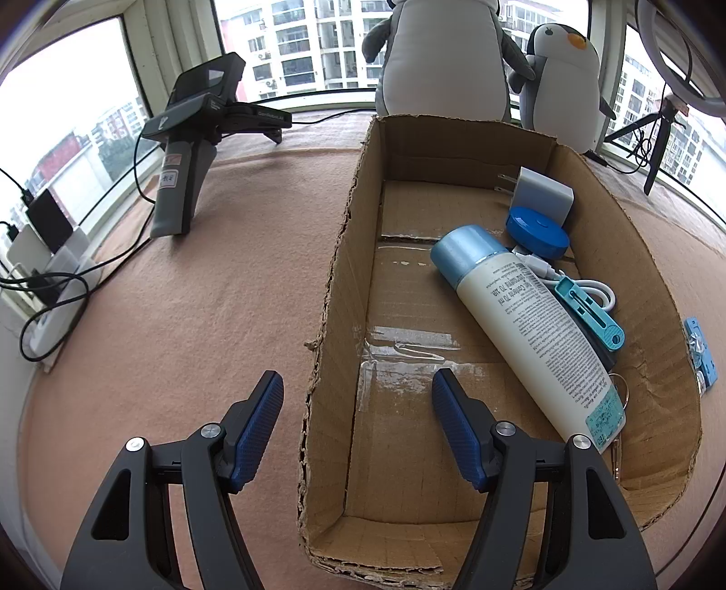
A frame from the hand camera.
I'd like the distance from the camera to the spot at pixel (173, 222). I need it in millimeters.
Around 198 millimeters.
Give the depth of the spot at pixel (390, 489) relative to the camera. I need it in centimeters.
Around 10.5 centimeters.
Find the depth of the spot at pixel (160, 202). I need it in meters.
Around 0.189 meters.
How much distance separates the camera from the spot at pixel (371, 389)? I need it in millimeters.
Around 130 millimeters.
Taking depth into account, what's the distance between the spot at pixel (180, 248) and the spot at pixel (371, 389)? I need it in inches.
Around 8.0 inches.
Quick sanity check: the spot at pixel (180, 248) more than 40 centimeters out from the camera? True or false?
False.
